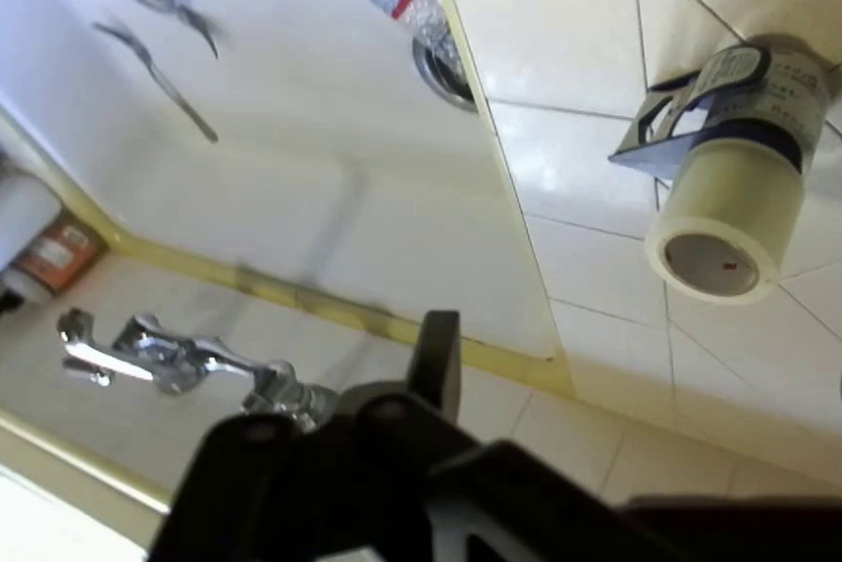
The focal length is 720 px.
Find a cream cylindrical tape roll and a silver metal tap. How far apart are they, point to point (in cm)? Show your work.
Cream cylindrical tape roll: pixel (734, 202), depth ~ 29.7 cm
Silver metal tap: pixel (172, 371), depth ~ 83.1 cm
Gap in the image plane ~ 50.9 cm
Depth gap = 83.1 - 29.7 = 53.4 cm
Straight-line distance = sqrt(gap in the image plane**2 + depth gap**2) = sqrt(50.9**2 + 53.4**2) = 73.8 cm
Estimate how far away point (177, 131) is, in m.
1.075
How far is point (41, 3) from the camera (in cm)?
91.1
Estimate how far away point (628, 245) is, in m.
0.509
